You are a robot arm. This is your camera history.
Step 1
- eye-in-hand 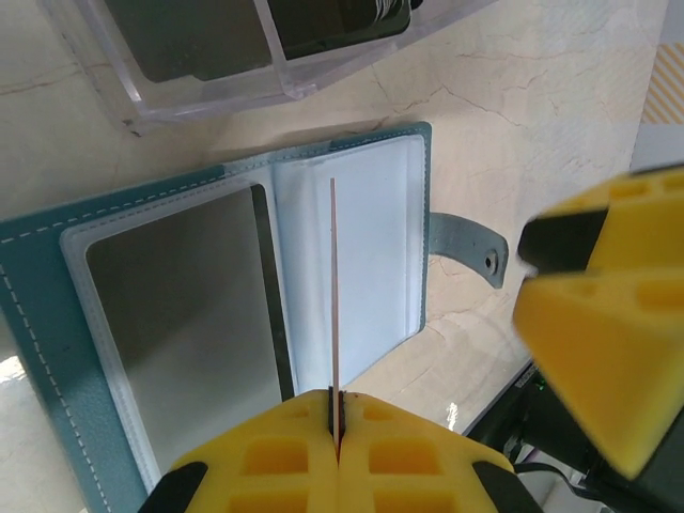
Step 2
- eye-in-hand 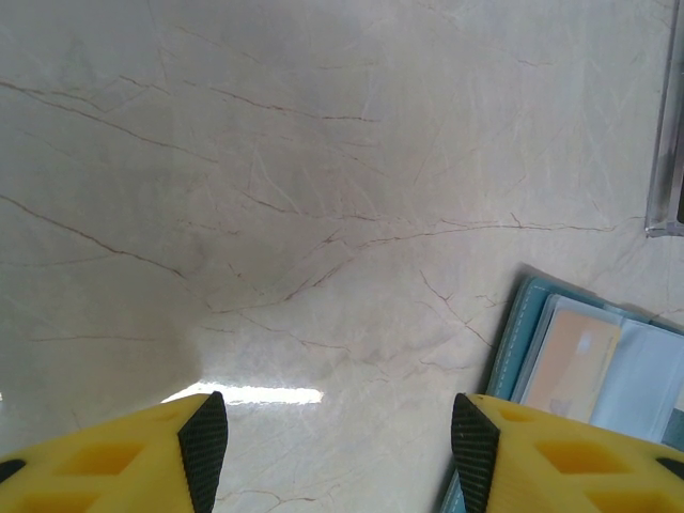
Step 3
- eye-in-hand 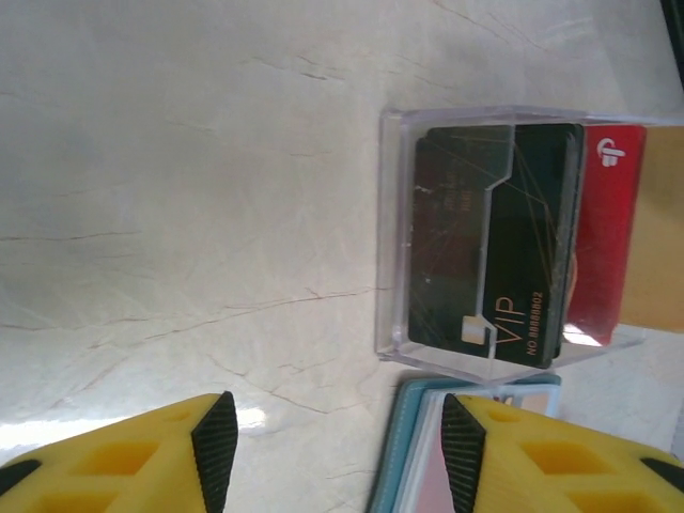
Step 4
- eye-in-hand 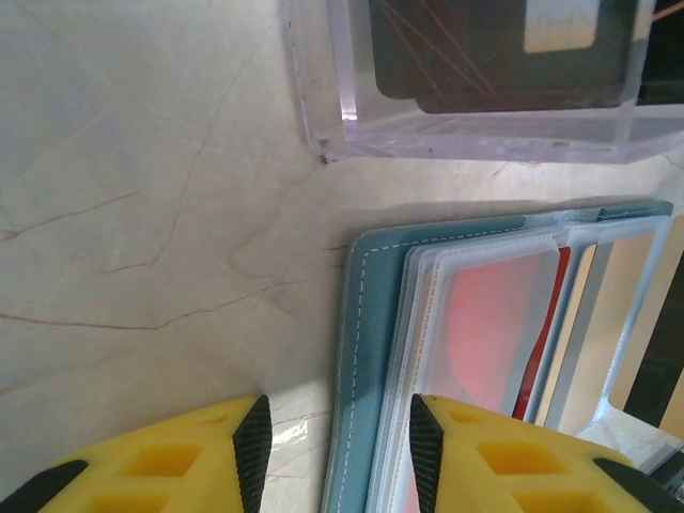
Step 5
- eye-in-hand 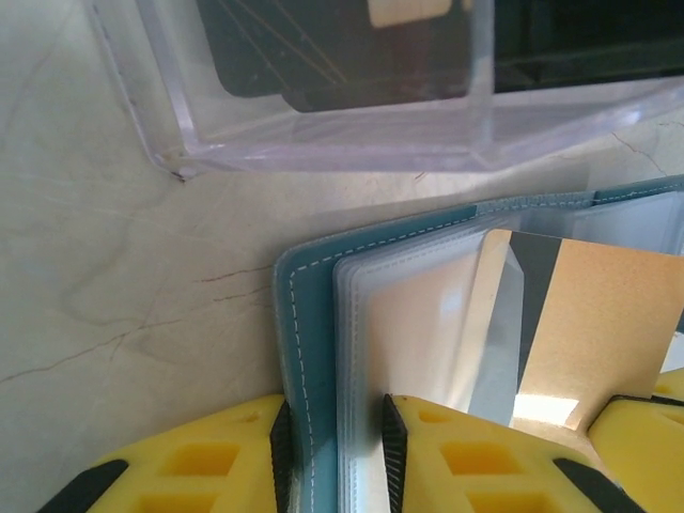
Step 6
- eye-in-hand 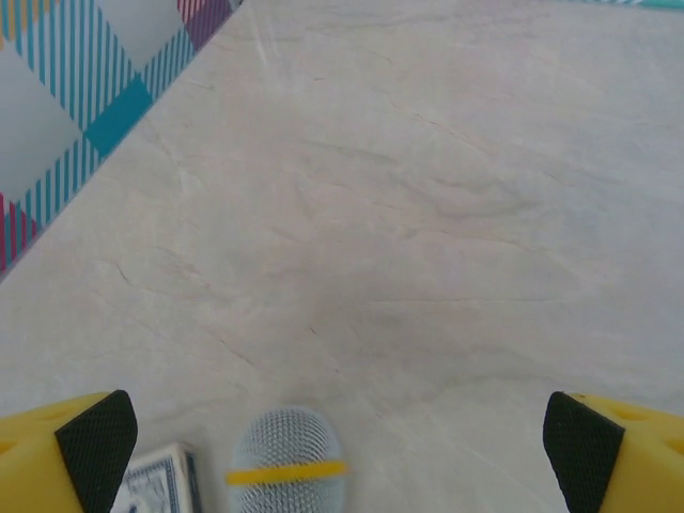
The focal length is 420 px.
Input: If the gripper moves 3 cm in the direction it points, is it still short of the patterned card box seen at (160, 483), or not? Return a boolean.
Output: True
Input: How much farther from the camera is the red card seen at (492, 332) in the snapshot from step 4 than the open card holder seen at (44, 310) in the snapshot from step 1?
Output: 2.3 cm
